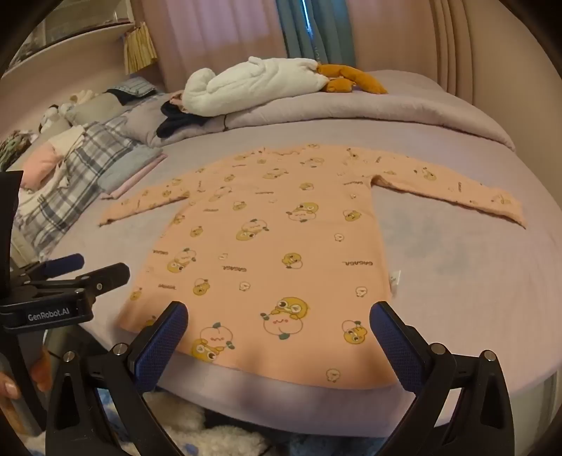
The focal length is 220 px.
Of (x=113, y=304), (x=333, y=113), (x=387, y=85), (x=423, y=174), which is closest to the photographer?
(x=113, y=304)

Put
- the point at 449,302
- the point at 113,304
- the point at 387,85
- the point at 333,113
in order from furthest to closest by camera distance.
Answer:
the point at 387,85 → the point at 333,113 → the point at 113,304 → the point at 449,302

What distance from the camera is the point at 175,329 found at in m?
0.10

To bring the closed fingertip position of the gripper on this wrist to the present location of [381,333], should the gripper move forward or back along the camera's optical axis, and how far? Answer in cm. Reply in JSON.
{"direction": "back", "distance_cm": 3.4}

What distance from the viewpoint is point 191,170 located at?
1.539 ft

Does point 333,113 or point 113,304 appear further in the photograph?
point 333,113

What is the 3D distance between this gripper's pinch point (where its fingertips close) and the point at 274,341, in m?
0.07

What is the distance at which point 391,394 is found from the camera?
4.77 inches

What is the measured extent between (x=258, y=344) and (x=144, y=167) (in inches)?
24.91

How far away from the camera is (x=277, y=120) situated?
57.2 cm

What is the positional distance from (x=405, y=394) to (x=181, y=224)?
363 millimetres

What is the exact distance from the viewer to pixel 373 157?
1.144ft

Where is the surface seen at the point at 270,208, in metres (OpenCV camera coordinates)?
(-0.013, -0.043, 0.303)

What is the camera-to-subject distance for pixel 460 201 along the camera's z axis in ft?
0.78

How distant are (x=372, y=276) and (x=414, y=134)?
17.30 inches

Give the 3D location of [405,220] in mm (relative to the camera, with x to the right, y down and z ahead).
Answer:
(161, -24, 240)

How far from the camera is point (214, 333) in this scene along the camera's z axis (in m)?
0.19

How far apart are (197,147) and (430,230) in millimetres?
634

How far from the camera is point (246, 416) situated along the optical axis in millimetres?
131

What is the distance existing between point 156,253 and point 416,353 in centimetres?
32.8

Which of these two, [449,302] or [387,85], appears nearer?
[449,302]

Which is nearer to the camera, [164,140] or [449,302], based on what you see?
[449,302]

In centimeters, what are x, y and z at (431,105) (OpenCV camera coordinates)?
(43.0, -37.9, 40.2)

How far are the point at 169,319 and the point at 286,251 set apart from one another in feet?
0.54

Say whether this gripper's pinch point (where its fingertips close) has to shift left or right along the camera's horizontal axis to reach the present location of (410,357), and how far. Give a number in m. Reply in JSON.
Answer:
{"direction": "right", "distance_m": 0.052}

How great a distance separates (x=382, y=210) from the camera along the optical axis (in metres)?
0.26

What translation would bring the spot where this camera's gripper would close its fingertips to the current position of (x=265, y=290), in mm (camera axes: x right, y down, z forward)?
(-15, 15, 83)
